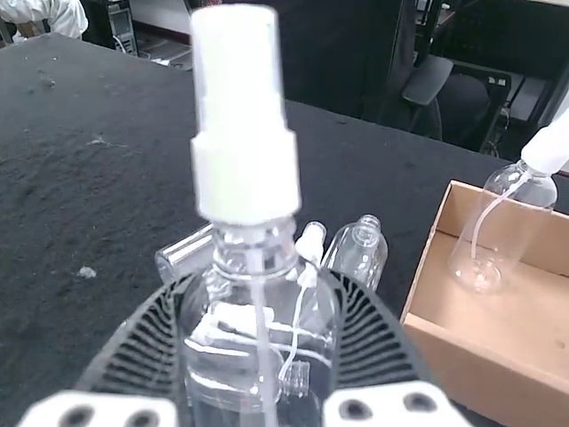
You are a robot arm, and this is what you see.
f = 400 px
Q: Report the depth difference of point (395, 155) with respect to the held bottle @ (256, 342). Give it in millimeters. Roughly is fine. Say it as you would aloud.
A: four hundred ten millimetres
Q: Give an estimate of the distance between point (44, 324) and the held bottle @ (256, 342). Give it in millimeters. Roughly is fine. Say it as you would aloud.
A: two hundred seventy-four millimetres
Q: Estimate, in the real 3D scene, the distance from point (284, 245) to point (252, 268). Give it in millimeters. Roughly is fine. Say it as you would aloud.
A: ten millimetres
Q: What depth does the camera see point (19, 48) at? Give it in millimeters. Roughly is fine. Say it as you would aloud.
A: seven hundred twenty-seven millimetres
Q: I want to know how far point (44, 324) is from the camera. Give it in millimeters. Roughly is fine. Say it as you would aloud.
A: three hundred nine millimetres
